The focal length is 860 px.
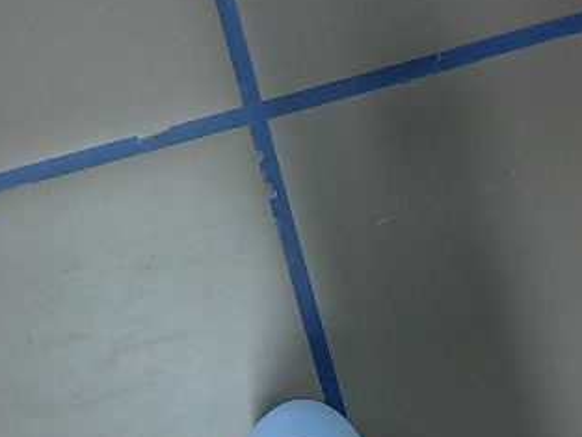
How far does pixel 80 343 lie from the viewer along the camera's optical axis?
476 mm

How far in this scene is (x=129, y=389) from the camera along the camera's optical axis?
479mm

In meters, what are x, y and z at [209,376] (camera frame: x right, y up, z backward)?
(-0.046, -0.088, -0.479)

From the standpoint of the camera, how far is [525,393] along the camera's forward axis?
480mm

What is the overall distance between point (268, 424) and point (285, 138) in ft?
0.496

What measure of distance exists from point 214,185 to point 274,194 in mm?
32

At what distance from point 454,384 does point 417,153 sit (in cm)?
13.1

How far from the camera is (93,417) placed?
481 mm

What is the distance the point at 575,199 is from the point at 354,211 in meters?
0.121

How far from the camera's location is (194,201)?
1.533 ft

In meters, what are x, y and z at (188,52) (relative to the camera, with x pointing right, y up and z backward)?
(-0.054, 0.087, -0.459)

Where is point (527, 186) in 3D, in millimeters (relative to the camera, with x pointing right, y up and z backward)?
(128, 17, -467)

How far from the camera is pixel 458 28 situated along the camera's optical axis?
457 mm

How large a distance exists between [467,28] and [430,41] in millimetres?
21

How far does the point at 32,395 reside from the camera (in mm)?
479

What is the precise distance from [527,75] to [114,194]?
0.229 metres

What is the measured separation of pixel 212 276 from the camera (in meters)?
0.472

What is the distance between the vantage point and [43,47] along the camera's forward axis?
18.03 inches
